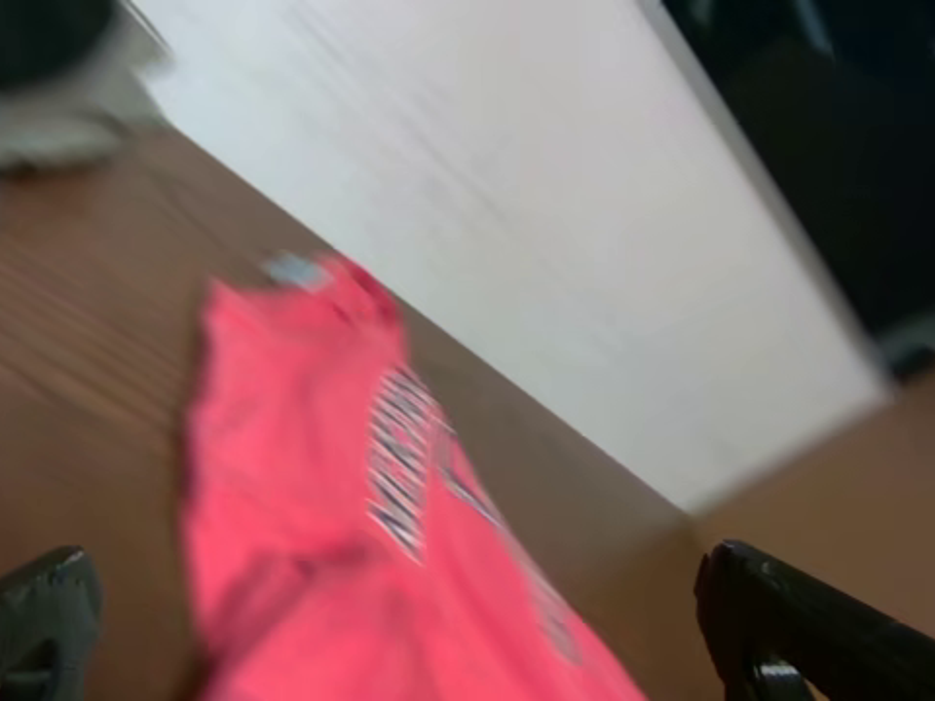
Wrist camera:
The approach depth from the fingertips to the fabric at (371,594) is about 18.5 centimeters.
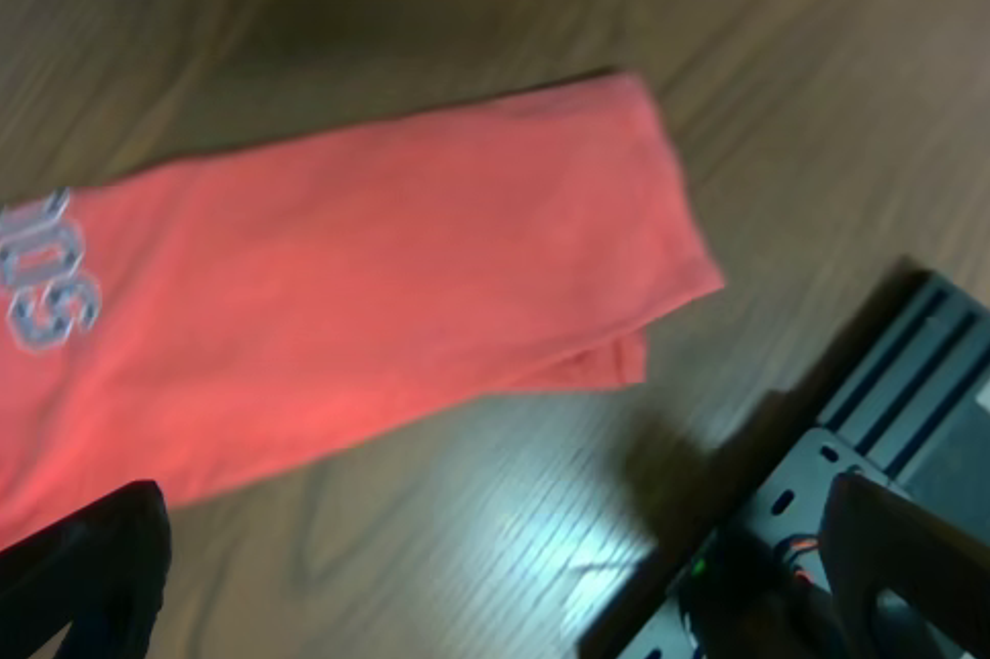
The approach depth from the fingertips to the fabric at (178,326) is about 27.1 centimeters.
